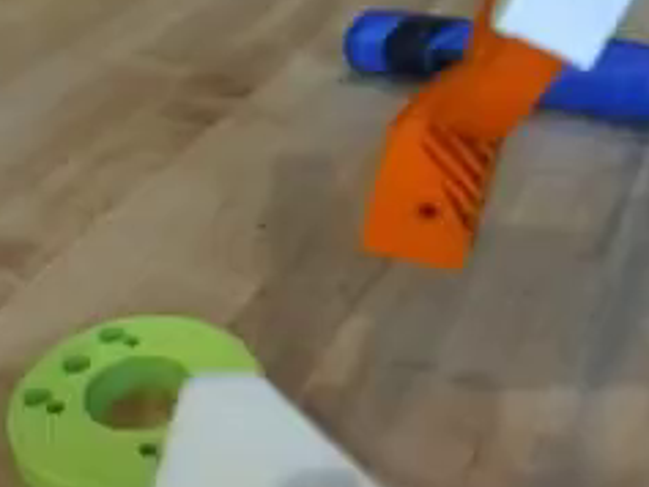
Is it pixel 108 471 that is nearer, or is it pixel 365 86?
pixel 108 471

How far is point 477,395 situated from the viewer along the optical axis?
0.391 m

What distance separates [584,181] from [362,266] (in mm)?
141

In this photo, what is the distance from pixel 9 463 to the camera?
0.369 metres

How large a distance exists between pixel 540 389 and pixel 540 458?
0.037 metres

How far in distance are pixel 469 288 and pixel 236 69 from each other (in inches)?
9.50

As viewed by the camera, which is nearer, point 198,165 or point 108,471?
point 108,471

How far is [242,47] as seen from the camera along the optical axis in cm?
64.0

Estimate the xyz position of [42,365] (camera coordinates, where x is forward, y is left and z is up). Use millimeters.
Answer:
(380, 101, -44)

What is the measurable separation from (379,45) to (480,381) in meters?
0.261

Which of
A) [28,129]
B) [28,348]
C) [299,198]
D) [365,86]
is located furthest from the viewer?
[365,86]

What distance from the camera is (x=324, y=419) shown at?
0.382m

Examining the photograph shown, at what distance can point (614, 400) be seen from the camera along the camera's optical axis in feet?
1.270

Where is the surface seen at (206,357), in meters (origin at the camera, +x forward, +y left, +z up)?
(0.384, 0.043, -0.043)

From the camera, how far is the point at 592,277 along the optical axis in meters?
0.451

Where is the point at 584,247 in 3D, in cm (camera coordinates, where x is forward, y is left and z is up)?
(47.0, -12.6, -0.2)

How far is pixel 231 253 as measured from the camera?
0.467m

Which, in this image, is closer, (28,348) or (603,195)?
(28,348)

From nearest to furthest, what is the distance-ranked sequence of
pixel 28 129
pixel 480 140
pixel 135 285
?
pixel 480 140
pixel 135 285
pixel 28 129

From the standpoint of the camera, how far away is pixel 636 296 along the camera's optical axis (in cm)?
43.9

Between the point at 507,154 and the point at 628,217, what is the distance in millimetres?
80

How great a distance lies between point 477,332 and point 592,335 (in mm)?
50

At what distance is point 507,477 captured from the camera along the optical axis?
358 mm
